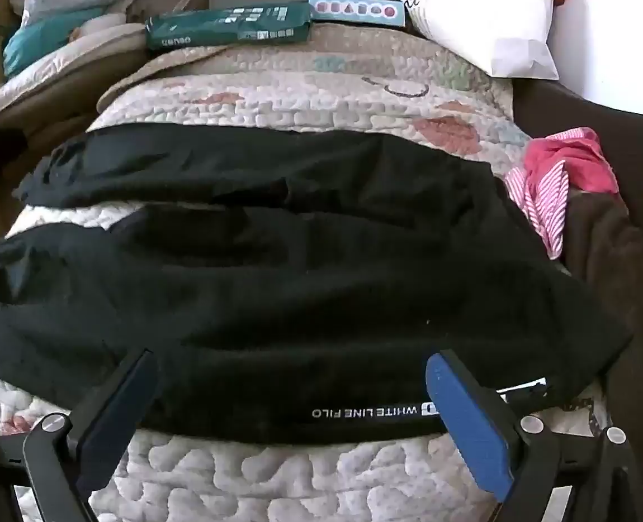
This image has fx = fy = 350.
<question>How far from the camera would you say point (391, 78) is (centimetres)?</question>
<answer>Somewhere near 57.4 centimetres.</answer>
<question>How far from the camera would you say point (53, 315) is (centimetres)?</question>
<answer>Somewhere near 17.1 centimetres.</answer>
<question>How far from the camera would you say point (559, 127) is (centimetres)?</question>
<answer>Somewhere near 40.9 centimetres.</answer>
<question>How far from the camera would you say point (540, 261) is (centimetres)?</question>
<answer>Somewhere near 22.1 centimetres.</answer>
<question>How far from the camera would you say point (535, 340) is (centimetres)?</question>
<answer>Somewhere near 18.2 centimetres.</answer>
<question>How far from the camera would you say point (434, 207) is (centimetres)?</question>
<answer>Somewhere near 27.7 centimetres.</answer>
